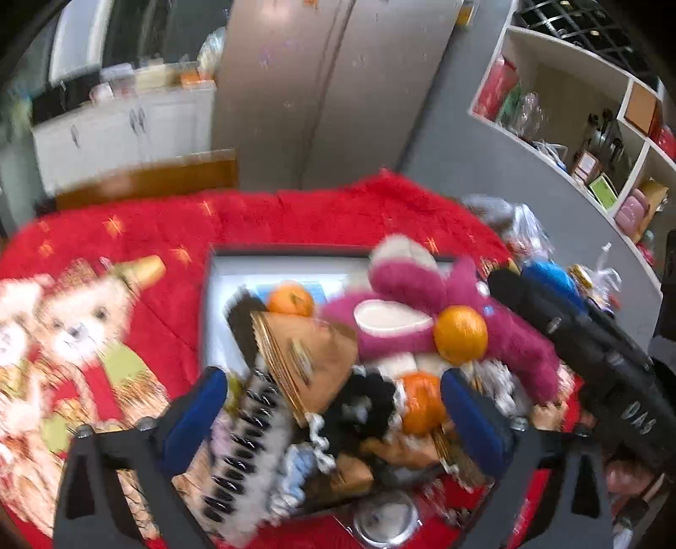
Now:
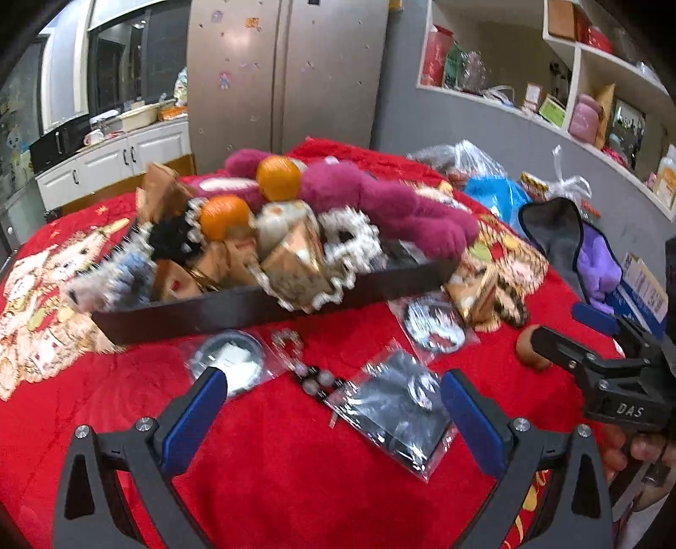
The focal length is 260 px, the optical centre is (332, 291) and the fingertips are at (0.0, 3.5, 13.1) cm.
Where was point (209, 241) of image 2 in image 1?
[407, 433]
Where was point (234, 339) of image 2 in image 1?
[392, 498]
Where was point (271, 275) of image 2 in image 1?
[459, 464]
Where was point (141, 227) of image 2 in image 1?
[311, 417]
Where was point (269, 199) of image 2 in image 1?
[442, 353]
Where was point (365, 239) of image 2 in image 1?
[506, 398]
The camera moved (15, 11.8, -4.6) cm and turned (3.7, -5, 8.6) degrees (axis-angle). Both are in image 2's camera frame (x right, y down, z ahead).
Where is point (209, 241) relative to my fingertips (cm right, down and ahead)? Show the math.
Same point in image 1: (407, 433)
Lens distortion: too large to triangulate
Estimated depth ≈ 16.7 cm
Right of the camera ≈ -8.7 cm
Down from the camera ≈ -3.5 cm
From the fingertips = (right, down, depth) - fingertips = (-8.7, -3.5, 16.7) - (0.0, 3.5, 13.1) = (-8.7, -7.0, 3.6) cm
Would the fingertips close on that exact spot? no
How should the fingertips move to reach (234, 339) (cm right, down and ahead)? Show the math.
Same point in image 1: (392, 498)
Lens distortion: too large to triangulate
Estimated depth ≈ 17.8 cm
Right of the camera ≈ -7.2 cm
Down from the camera ≈ 3.5 cm
From the fingertips = (right, down, depth) - fingertips = (-7.2, 3.5, 17.8) - (0.0, 3.5, 13.1) = (-7.2, 0.0, 4.7) cm
Would the fingertips close on that exact spot? no
